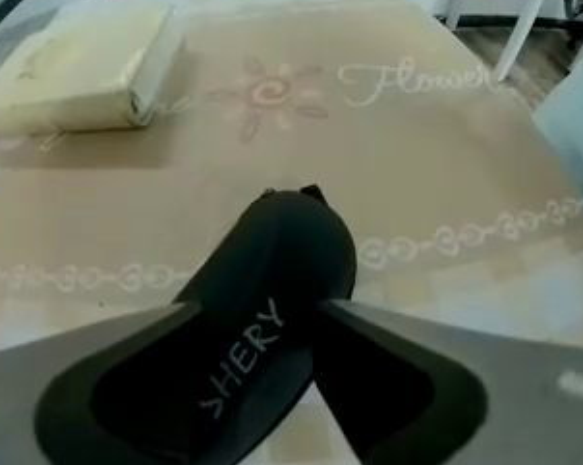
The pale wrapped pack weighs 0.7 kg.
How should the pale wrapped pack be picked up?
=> Grip it gently by its sides so the wrapping doesn't tear or get crushed.
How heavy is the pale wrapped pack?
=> 0.7 kg
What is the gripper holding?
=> It is holding a black, rounded object with "SHERY" written on it.
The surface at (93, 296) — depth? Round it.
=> 6 inches
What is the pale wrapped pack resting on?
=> The patterned table covering
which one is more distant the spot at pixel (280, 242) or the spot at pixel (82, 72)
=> the spot at pixel (82, 72)
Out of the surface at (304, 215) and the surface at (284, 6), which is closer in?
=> the surface at (304, 215)
